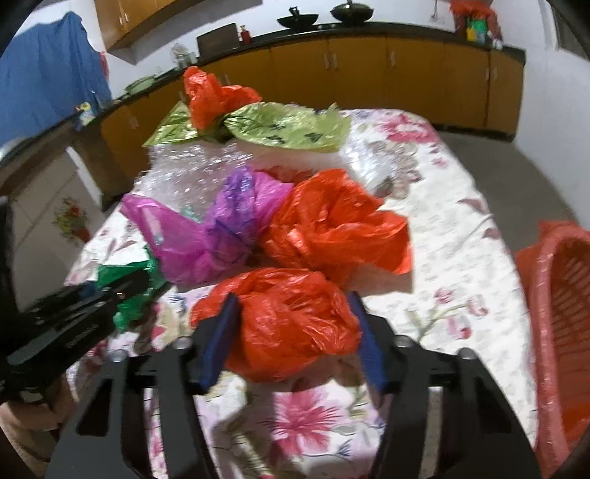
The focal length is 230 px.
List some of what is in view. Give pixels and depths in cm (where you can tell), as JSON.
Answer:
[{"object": "red plastic basket", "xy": [558, 332]}, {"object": "yellow-green bag", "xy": [279, 127], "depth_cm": 16.8}, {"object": "crumpled orange bag", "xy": [290, 322], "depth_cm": 9.8}]

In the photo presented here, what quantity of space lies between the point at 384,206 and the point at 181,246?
0.561 feet

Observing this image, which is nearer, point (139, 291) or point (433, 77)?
point (139, 291)

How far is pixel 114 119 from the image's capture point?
3.783ft

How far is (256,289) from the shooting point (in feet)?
0.39

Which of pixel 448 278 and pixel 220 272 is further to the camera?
pixel 220 272

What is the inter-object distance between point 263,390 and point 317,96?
164.7 centimetres

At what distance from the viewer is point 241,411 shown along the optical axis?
0.10 metres

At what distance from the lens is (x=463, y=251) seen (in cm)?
14.4

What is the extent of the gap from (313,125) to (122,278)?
0.19 meters

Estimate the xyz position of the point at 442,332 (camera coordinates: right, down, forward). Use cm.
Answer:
(8.8, 5.6, 11.1)

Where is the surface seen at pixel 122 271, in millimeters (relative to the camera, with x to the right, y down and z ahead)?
(-141, 26, 150)

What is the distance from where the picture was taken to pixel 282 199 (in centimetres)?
13.8

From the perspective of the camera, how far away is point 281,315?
100 mm

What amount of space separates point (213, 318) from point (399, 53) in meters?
1.67

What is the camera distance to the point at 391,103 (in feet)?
4.23

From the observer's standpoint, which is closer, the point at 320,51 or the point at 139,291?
the point at 139,291

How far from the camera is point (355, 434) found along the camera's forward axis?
0.09 m
